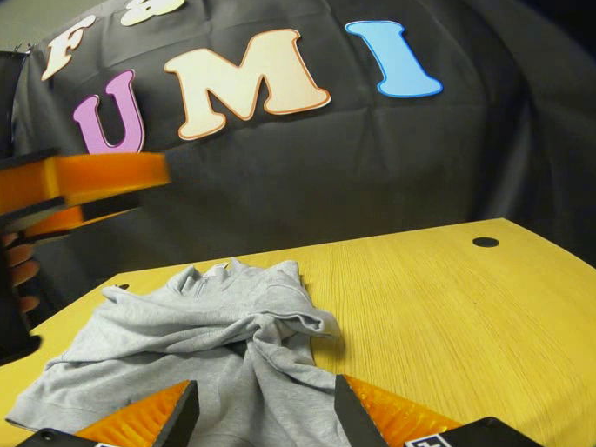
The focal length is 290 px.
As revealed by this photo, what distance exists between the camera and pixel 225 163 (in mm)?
671

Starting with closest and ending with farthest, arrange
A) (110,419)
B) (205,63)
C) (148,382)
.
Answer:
1. (110,419)
2. (148,382)
3. (205,63)

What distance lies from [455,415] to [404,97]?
745 mm

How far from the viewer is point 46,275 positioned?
0.730m

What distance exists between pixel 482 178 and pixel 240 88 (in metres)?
0.688

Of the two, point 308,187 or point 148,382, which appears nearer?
point 148,382

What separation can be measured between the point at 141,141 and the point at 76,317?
0.542 m

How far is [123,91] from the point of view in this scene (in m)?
0.615

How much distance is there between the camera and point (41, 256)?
28.18 inches

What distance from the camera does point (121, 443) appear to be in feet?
0.180

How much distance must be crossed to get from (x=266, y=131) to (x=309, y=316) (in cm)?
55.2

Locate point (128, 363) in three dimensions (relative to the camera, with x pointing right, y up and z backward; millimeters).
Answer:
(-200, -186, -249)

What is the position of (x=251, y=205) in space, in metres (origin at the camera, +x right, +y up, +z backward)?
(-0.116, 0.052, -0.697)

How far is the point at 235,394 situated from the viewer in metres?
0.192

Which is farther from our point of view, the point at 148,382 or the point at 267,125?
the point at 267,125

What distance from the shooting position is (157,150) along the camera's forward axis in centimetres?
65.6

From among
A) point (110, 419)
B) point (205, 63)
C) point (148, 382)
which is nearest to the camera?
point (110, 419)

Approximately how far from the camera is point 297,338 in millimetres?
271

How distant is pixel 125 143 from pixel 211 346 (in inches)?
27.09

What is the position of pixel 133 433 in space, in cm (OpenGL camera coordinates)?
(-6.1, -9.0, -6.4)

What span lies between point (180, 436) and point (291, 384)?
131 millimetres

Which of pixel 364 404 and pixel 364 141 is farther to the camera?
pixel 364 141

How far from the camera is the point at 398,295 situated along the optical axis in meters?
0.372
